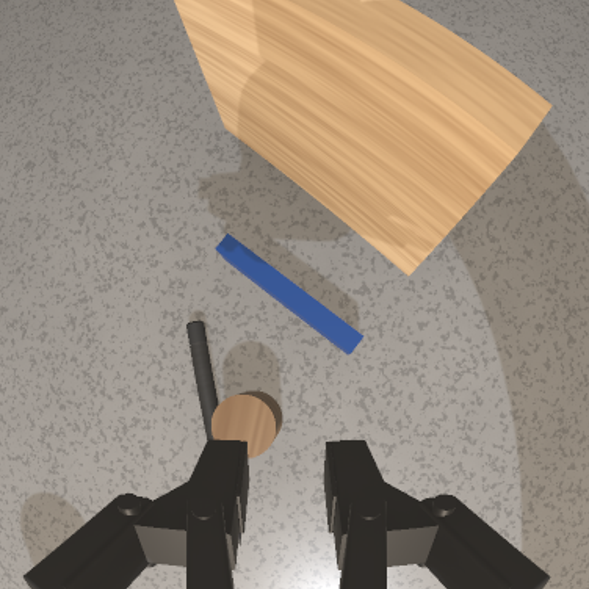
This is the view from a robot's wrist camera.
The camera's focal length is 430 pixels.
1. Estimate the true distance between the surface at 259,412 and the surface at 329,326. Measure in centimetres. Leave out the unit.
5
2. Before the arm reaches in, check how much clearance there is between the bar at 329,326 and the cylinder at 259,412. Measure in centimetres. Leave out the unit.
4
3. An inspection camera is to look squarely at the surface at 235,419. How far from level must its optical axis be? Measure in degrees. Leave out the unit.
90
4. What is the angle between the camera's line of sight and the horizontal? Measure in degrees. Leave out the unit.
80
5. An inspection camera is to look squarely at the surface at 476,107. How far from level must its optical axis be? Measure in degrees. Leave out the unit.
89
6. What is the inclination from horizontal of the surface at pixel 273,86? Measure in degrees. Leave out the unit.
90
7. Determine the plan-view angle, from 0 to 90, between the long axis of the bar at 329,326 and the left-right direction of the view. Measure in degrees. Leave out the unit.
38
